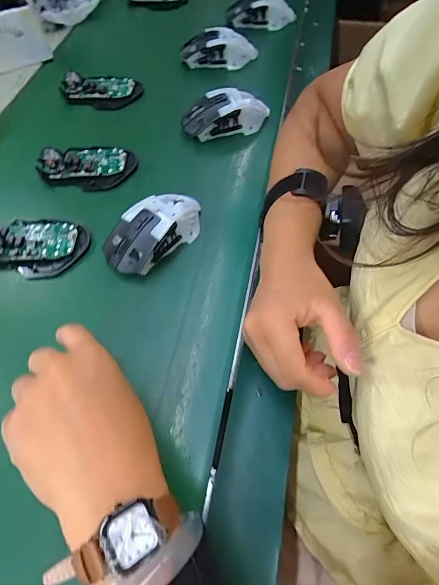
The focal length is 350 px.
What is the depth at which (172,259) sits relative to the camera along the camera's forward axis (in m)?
0.367

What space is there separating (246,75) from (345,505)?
0.583m

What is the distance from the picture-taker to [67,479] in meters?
0.172

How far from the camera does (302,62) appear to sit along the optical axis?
530 mm

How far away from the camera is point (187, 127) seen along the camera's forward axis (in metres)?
0.446

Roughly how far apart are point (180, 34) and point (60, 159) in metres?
0.555

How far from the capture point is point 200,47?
52.5 centimetres

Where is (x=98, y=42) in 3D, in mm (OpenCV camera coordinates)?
(-241, -498, 698)

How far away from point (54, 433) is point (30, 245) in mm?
247

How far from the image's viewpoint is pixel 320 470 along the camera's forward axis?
31.5cm

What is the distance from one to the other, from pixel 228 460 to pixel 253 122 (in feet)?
1.300

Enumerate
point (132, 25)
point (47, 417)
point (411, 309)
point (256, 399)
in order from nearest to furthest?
point (47, 417) < point (411, 309) < point (256, 399) < point (132, 25)

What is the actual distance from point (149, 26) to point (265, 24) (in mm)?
246

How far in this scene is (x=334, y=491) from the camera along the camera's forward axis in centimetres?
30.9

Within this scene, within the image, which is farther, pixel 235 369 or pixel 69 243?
pixel 69 243

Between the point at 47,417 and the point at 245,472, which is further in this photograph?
the point at 245,472

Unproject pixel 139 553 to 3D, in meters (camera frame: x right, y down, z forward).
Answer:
(-0.035, 0.115, 0.154)

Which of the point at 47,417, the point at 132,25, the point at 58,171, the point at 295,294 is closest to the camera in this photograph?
the point at 47,417

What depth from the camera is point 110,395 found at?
203 millimetres

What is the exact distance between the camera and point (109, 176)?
0.416m

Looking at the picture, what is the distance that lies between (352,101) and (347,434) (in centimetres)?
30.0

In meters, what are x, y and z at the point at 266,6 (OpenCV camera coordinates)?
(0.078, -0.478, 0.587)

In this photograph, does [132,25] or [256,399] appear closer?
[256,399]
